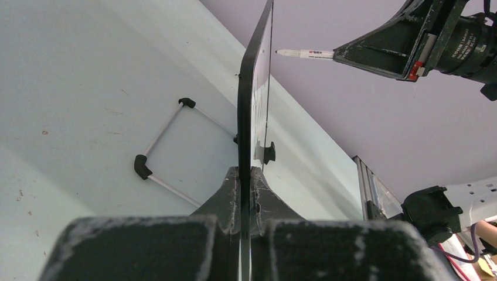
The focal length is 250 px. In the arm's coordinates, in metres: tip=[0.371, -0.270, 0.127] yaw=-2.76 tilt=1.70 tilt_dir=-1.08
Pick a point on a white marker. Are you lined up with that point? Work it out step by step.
White marker: pixel (311, 54)
Where the gripper would land, going straight down: (154, 252)
Offset right in the picture ≈ 0.063 m
Offset up in the picture ≈ 0.200 m
Picture right, in the arm's axes = (cos(yaw), sin(yaw)) = (cos(-2.76), sin(-2.76)) = (-0.928, -0.372)
Picture up, in the arm's axes = (-sin(yaw), cos(yaw)) = (0.372, -0.928)
Move = offset right × picture right + offset up × picture up = 0.063 × (-0.928, -0.372) + 0.200 × (0.372, -0.928) = (0.016, -0.209) m
Goal = tip + move = (0.371, -0.270) + (0.016, -0.209) = (0.387, -0.479) m
Length of the move = √(0.016² + (-0.209)²) = 0.210 m
Lined up (within 0.02 m)? 0.210 ≥ 0.02, so no
